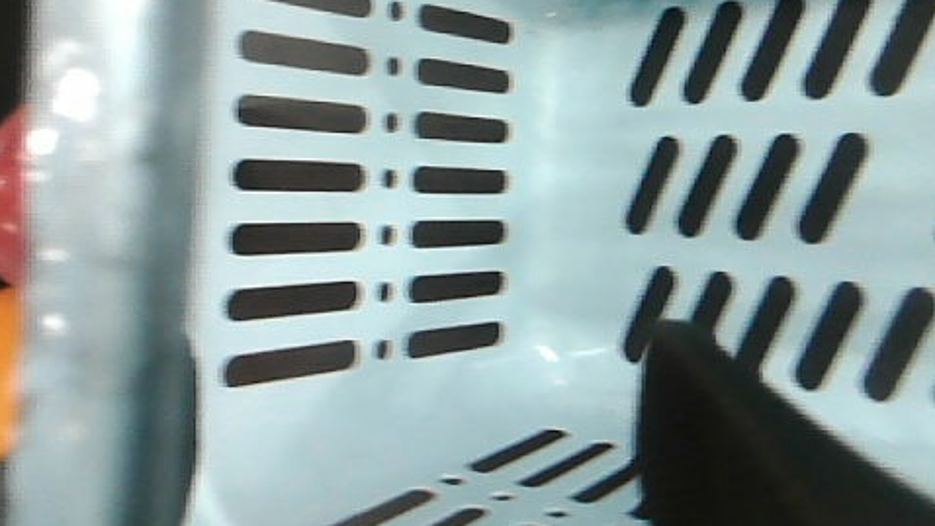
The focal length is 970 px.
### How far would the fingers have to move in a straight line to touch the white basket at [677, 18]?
20.2 cm

